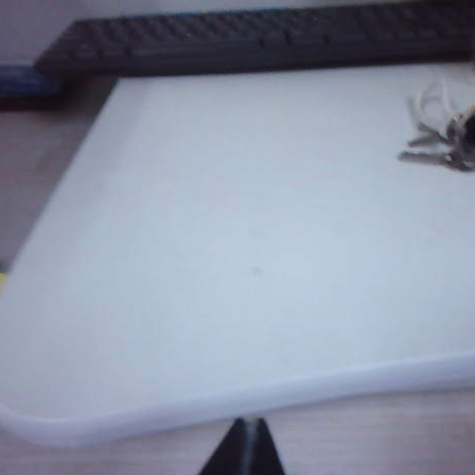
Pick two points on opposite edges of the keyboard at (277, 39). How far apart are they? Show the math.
Actual size ≈ 38.9 cm
Edges: (45, 51), (474, 29)
Size in pixels = √((474 − 45)² + (51 − 29)²) = 430 px
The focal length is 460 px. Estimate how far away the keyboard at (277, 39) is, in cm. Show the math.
Distance = focal length × actual size / size in pixels = 460 × 38.9 / 430 = 41.6 cm
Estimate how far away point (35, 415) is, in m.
0.172
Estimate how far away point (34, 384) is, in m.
0.182
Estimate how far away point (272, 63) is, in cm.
41.7
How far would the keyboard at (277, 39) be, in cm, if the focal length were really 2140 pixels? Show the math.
Distance = focal length × actual size / size in pixels = 2140 × 38.9 / 430 = 193.6 cm
